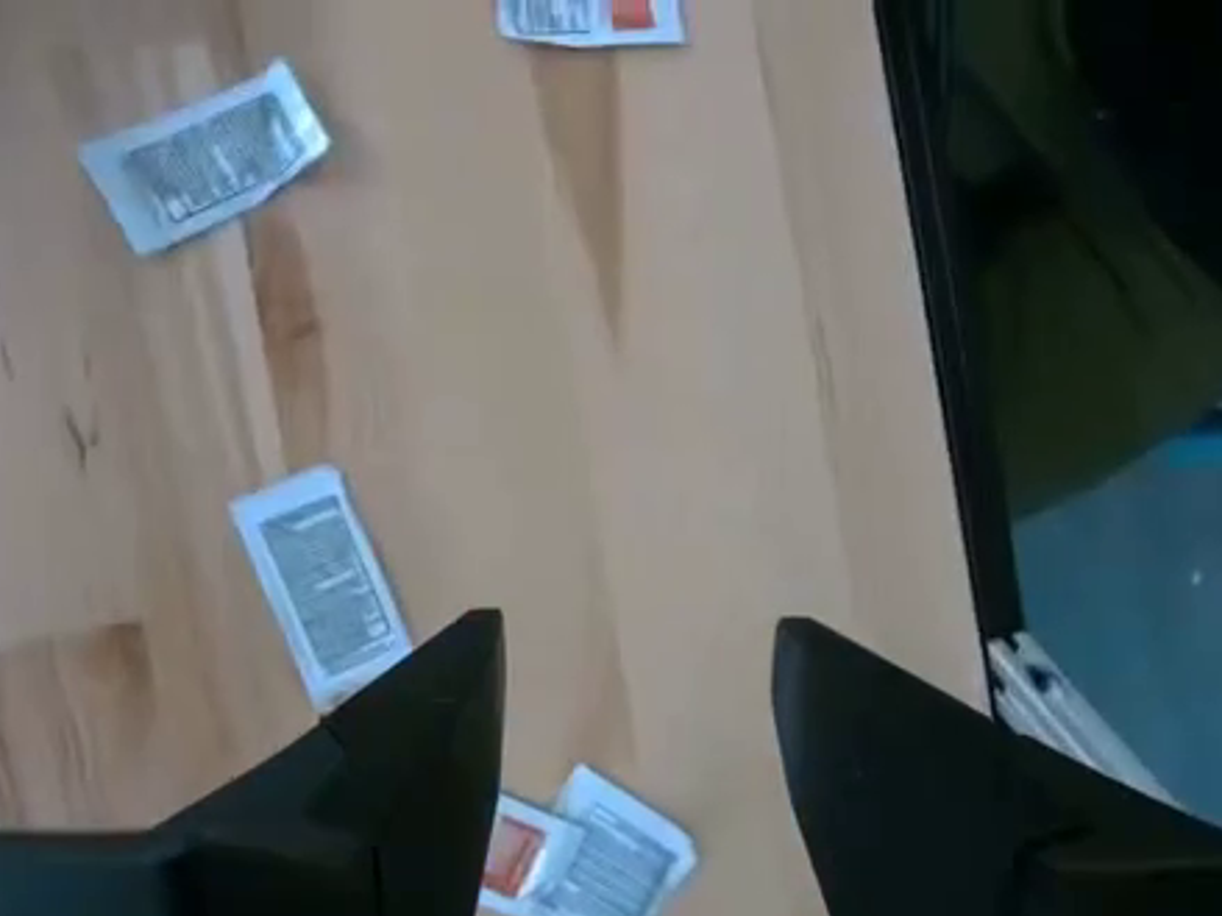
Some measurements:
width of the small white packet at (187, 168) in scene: 3.1 cm
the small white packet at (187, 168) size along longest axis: 6.0 cm
